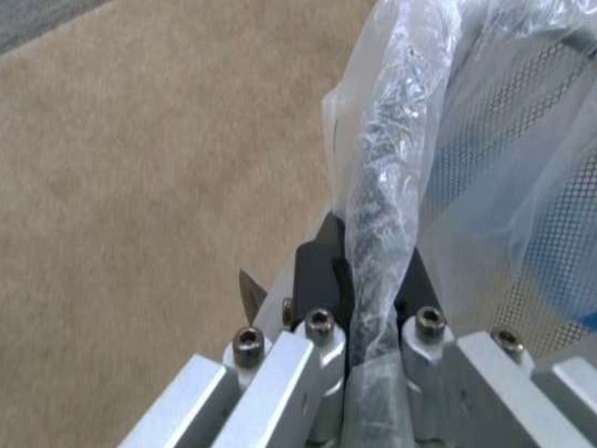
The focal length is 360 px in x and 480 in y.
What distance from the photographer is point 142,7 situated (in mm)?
631

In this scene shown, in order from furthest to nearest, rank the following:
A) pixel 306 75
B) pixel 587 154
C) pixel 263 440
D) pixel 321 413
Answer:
pixel 306 75 > pixel 587 154 > pixel 321 413 > pixel 263 440

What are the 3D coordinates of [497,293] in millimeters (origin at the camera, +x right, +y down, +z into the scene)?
(134, 35, 228)

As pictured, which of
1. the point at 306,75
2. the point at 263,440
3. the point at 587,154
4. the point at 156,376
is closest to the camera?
the point at 263,440

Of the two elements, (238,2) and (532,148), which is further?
(238,2)

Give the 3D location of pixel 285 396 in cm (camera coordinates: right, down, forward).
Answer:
(-0.2, 2.6, 7.0)

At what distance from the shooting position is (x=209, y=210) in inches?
20.81

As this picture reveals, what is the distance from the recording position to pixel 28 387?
39.6 cm

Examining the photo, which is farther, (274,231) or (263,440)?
(274,231)

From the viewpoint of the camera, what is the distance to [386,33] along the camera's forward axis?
0.124 metres

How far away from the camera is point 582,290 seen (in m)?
0.198

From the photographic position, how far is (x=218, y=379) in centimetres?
7.9

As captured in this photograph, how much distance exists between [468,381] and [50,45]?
667mm

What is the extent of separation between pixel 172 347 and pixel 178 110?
28.1 centimetres

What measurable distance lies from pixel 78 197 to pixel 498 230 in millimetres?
496

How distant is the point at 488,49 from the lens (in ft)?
0.498

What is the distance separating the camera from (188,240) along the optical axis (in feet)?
1.652

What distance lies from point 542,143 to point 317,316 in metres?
0.159

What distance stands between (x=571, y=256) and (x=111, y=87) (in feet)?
1.953

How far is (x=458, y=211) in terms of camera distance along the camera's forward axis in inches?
8.23

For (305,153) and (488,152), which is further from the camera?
(305,153)

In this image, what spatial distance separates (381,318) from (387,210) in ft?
0.083

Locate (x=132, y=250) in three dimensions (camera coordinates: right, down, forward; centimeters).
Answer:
(-21.7, 2.6, 47.9)
